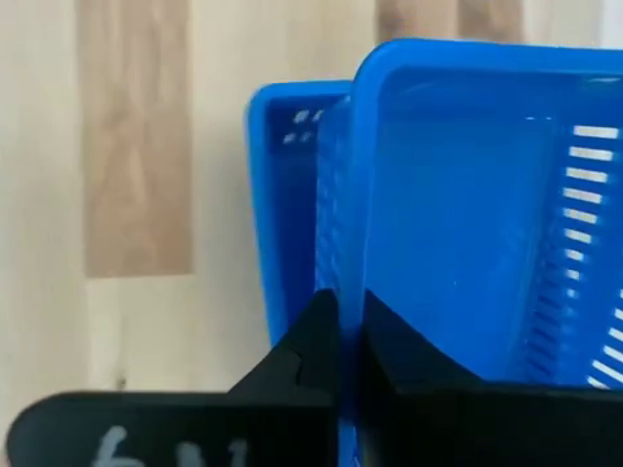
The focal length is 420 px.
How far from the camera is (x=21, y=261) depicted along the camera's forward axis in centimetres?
17.1

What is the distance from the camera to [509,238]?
0.16 metres

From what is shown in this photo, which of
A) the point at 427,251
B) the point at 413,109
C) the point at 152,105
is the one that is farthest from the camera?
the point at 152,105

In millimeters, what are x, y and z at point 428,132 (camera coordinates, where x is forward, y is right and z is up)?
(140, 38, 33)

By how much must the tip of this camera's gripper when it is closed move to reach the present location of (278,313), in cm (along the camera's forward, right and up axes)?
(2.6, -1.6, -0.6)

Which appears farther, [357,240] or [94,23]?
[94,23]

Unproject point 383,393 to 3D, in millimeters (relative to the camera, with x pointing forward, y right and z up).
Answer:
(68, 11, -26)

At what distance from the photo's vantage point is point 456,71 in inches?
3.24

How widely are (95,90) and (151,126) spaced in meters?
0.03

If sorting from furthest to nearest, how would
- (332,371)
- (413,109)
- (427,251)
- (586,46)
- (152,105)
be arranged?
(586,46), (152,105), (427,251), (413,109), (332,371)

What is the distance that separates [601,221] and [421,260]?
0.199ft

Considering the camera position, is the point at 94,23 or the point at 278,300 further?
the point at 94,23

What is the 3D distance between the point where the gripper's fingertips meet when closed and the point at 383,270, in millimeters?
45

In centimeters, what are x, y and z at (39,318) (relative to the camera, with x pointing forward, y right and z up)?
(17.4, -11.8, -3.7)

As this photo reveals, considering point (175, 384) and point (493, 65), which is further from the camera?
point (175, 384)

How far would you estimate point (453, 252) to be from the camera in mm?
157

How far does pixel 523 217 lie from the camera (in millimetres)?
160

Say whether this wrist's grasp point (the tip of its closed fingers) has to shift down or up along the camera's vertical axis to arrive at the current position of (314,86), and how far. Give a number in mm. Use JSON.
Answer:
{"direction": "up", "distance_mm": 65}

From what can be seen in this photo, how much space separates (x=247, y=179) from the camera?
193 millimetres

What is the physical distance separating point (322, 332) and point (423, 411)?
0.03 m

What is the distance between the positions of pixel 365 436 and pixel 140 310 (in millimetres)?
136

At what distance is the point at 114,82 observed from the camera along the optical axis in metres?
0.18

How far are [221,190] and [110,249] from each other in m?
0.06

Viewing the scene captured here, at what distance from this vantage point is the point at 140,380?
186mm

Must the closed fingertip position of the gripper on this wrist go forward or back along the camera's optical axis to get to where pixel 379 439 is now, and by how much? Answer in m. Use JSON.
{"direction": "back", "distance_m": 0.039}

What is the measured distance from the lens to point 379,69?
7.0cm

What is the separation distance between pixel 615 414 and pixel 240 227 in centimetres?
17.0
